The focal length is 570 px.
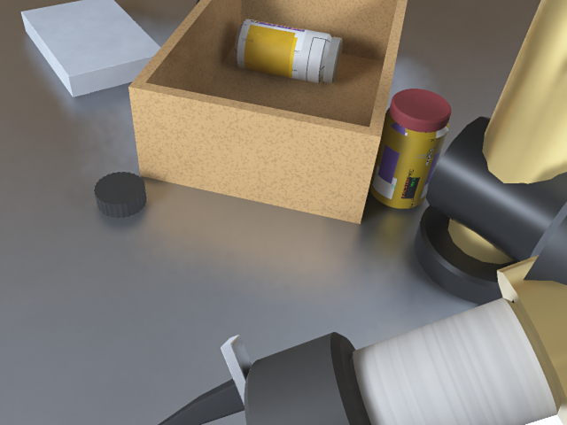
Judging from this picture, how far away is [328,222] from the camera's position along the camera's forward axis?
63.2 cm

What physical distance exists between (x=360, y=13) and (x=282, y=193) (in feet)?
1.220

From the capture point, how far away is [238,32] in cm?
79.8

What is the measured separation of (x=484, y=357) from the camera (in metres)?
0.236

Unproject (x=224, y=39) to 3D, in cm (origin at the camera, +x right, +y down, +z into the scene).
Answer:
(-8.6, -25.4, 83.5)

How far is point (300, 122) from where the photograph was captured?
1.839 feet

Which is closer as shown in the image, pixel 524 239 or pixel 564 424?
pixel 564 424

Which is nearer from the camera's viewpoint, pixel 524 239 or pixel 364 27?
pixel 524 239

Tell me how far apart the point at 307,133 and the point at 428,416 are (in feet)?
1.212

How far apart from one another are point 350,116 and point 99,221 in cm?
36.3

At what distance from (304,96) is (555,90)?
1.370 ft

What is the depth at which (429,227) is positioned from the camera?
1.926 feet

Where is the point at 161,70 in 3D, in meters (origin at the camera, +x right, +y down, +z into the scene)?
(-0.133, -0.156, 0.624)

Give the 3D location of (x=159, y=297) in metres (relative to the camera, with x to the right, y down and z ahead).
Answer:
(-0.118, 0.081, 0.542)

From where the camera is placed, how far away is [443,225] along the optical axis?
0.591 m

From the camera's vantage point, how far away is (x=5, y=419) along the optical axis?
44.8 cm

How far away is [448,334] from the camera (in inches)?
9.80

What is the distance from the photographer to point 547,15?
423mm

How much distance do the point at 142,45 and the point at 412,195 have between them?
1.466ft

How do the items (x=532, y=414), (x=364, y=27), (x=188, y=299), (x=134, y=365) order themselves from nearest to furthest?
(x=532, y=414), (x=134, y=365), (x=188, y=299), (x=364, y=27)

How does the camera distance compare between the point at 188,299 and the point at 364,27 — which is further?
the point at 364,27

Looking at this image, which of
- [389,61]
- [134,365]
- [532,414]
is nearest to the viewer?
[532,414]

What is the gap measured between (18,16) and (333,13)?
1.659ft
